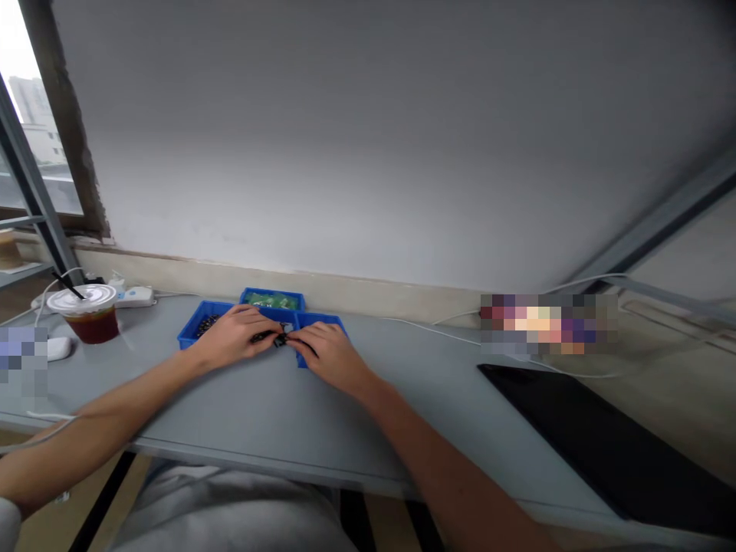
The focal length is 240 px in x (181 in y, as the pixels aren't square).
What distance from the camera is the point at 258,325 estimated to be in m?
0.321

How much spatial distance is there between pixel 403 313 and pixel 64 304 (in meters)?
0.720

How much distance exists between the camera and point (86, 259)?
383 millimetres

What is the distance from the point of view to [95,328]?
27.1 cm

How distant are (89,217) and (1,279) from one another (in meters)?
0.299

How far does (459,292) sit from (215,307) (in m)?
0.565

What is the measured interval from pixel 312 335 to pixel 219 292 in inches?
13.28

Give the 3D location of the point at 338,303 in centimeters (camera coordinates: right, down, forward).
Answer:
(-7.0, 9.1, 63.2)

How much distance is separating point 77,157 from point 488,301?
3.109ft

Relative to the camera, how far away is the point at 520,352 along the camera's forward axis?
2.272ft

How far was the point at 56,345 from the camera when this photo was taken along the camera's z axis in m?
0.237

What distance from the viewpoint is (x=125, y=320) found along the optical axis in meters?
0.372

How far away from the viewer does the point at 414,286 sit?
666mm

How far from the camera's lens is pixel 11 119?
20.2 centimetres

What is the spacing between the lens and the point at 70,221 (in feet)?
1.094

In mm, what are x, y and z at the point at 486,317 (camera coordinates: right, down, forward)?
(225, 121, 691)

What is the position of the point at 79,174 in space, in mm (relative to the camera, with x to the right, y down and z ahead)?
(-550, -283, 303)
